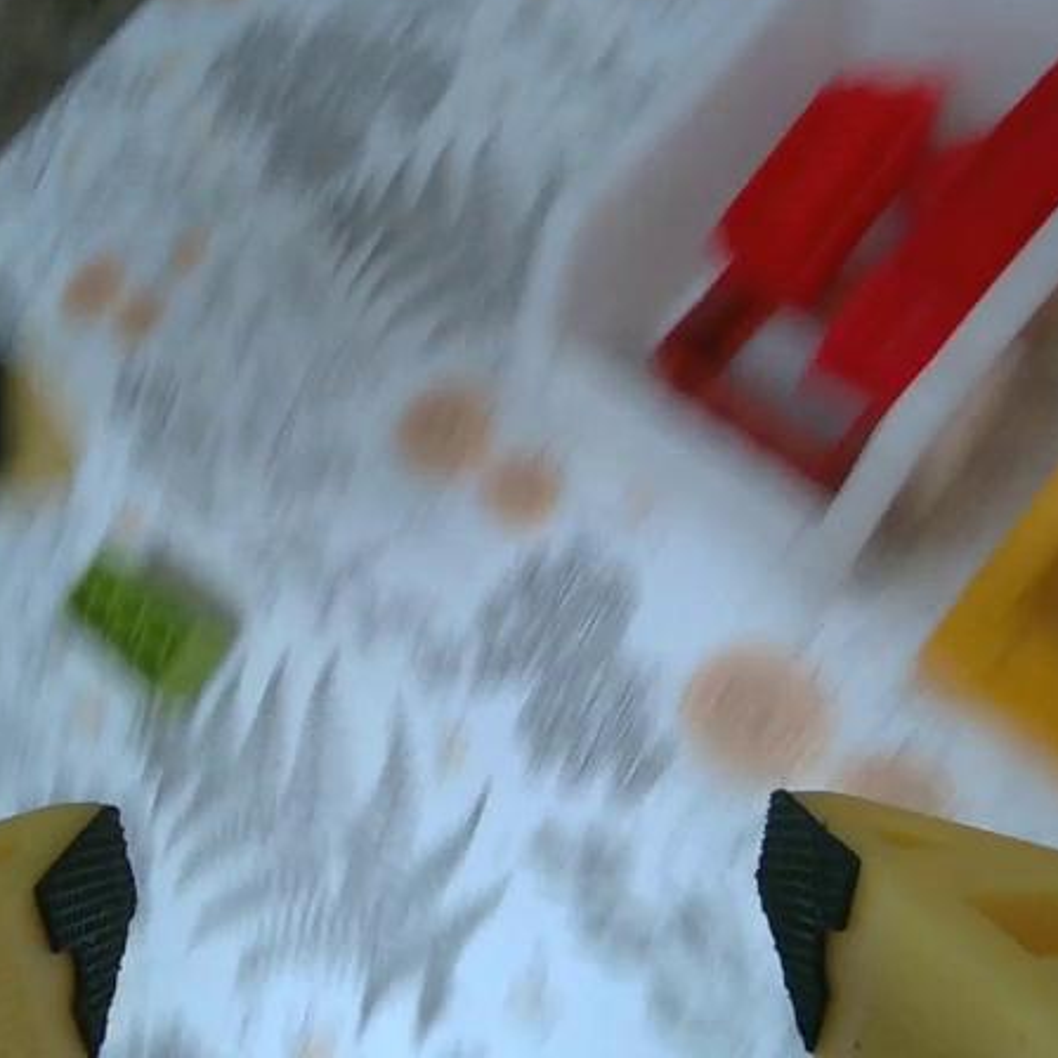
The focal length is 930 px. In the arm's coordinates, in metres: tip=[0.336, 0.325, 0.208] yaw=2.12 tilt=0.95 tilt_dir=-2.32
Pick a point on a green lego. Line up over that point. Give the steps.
Green lego: at (149, 622)
Spot straight below the gripper: (687, 907)
Offset right in the picture ≈ -0.176 m
Offset up in the picture ≈ 0.099 m
Picture right, in the arm's axes = (cos(yaw), sin(yaw)) = (cos(2.12), sin(2.12)) = (-0.522, 0.853)
Picture up, in the arm's axes = (-sin(yaw), cos(yaw)) = (-0.853, -0.522)
Move = offset right × picture right + offset up × picture up = -0.176 × (-0.522, 0.853) + 0.099 × (-0.853, -0.522) = (0.007, -0.202) m
Target = tip + move = (0.336, 0.325) + (0.007, -0.202) = (0.343, 0.123) m
Distance to move = √(0.007² + (-0.202)²) = 0.202 m
Lined up already (within 0.02 m)? 0.202 ≥ 0.02, so no
